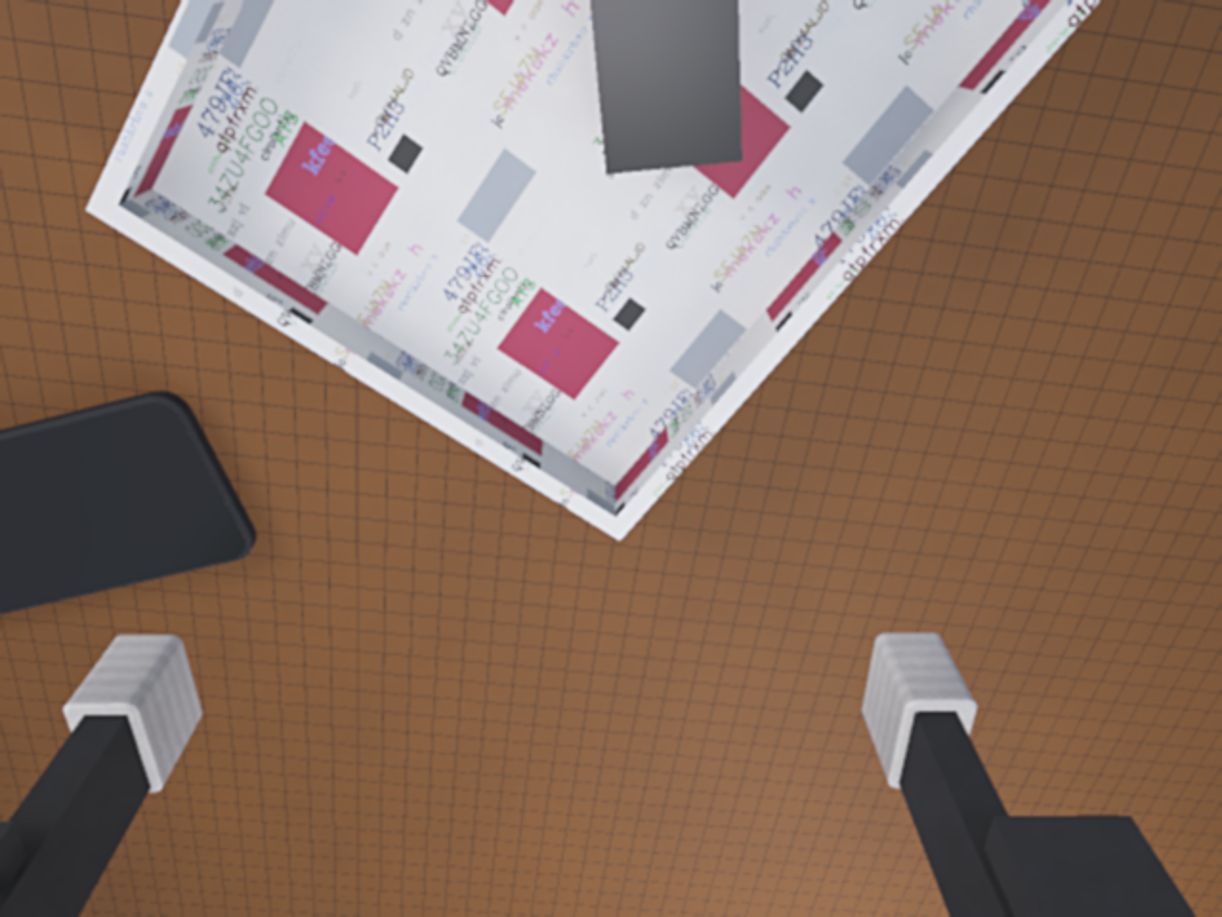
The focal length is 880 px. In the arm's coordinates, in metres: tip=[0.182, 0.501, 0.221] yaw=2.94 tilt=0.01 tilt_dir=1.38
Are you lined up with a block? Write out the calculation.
Block: pixel (667, 83)
Where the gripper would land: (566, 316)
Gap right in the image ≈ 0.029 m
Gap up in the image ≈ 0.075 m
Image right, in the arm's axes = (cos(yaw), sin(yaw)) = (cos(2.94), sin(2.94)) = (-0.980, 0.200)
Image up, in the arm's axes = (-sin(yaw), cos(yaw)) = (-0.200, -0.980)
Move = gap right × image right + gap up × image up = 0.029 × (-0.980, 0.200) + 0.075 × (-0.200, -0.980) = (-0.043, -0.068) m
Goal = tip + move = (0.182, 0.501) + (-0.043, -0.068) = (0.139, 0.433) m
Distance to move = √((-0.043)² + (-0.068)²) = 0.080 m
Lined up (within 0.02 m)? 0.080 ≥ 0.02, so no
